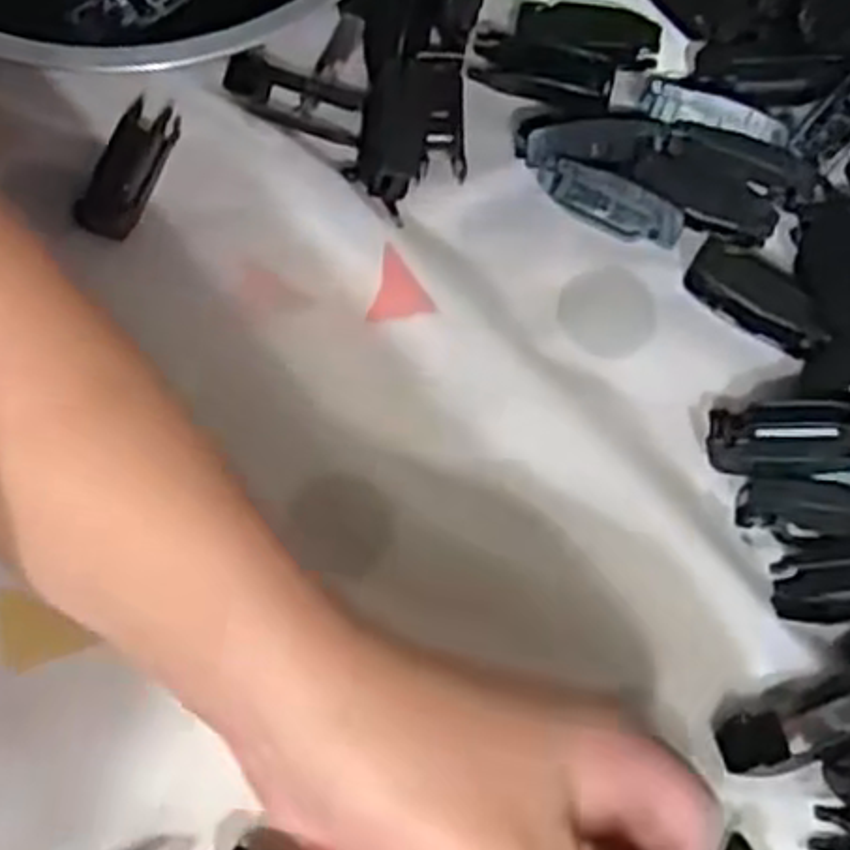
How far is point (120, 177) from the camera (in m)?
0.398
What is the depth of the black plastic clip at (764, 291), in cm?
39.1
